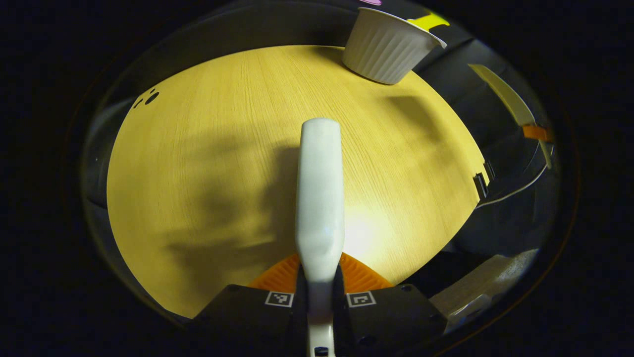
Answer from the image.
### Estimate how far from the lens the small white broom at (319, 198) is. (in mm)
The distance from the camera to the small white broom at (319, 198) is 110mm.

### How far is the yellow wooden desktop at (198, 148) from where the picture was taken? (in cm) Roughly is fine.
The yellow wooden desktop at (198, 148) sits 18cm from the camera.

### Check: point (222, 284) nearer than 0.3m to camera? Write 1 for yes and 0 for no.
1

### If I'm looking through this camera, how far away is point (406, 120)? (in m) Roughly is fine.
The distance from the camera to point (406, 120) is 0.27m.

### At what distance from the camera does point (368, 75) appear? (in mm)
From where the picture was taken, point (368, 75) is about 279mm away.

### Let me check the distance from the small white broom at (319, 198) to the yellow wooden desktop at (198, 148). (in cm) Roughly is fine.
As the crow flies, the small white broom at (319, 198) to the yellow wooden desktop at (198, 148) is 20cm.

